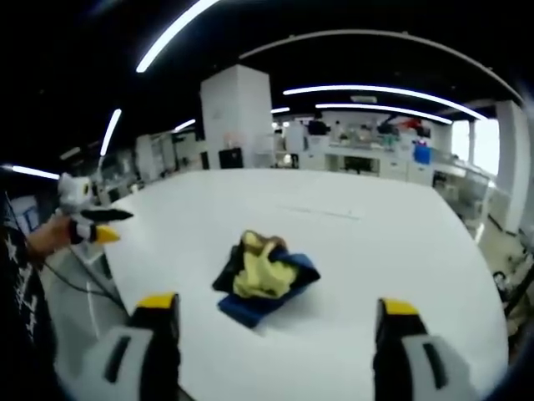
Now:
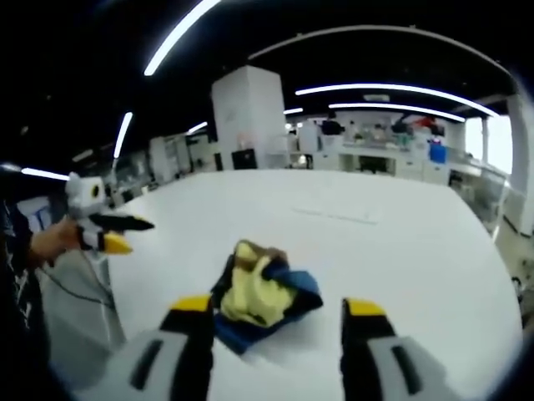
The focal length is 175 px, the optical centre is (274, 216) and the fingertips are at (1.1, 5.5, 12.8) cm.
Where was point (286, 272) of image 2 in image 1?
[288, 254]
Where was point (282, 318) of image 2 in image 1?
[289, 290]
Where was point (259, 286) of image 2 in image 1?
[269, 266]
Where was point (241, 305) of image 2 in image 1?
[254, 282]
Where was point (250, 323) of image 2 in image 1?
[262, 297]
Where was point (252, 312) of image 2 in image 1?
[264, 287]
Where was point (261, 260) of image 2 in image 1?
[267, 245]
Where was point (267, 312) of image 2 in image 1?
[277, 285]
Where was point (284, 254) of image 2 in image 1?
[283, 241]
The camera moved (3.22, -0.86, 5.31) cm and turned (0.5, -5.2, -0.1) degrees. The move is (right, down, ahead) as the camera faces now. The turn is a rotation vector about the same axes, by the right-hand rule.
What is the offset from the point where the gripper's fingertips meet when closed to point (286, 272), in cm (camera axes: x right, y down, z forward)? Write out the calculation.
In image 1: (288, 254)
Lens distortion: small
With the camera's turn undone = (288, 254) rotated by (-0.5, 5.2, 0.1) degrees = (304, 256)
Shift in x = 304 - 286 = 18 px
Pixels from centre = 304 - 274 = 30 px
Depth = (focal length * move right - pixels from centre * move ahead) / shift = (175 * 3.22 - 30 * 5.31) / 18 = (563.5 - 159.3) / 18 = 404.2 / 18 = 22.5 cm
Right of the camera ≈ 1.6 cm
Down from the camera ≈ 7.4 cm
From the fingertips = (right, down, depth) - fingertips = (1.6, 7.4, 22.5) - (1.1, 5.5, 12.8) = (0.5, 1.9, 9.7) cm
Between the fingers? no
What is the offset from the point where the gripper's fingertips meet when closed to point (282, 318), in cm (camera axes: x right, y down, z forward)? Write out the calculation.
In image 1: (289, 290)
Lens distortion: too large to triangulate
Depth by eye ≈ 18.2 cm
Right of the camera ≈ 0.9 cm
Down from the camera ≈ 12.1 cm
From the fingertips = (right, down, depth) - fingertips = (0.9, 12.1, 18.2) - (1.1, 5.5, 12.8) = (-0.2, 6.6, 5.4) cm
Between the fingers? no
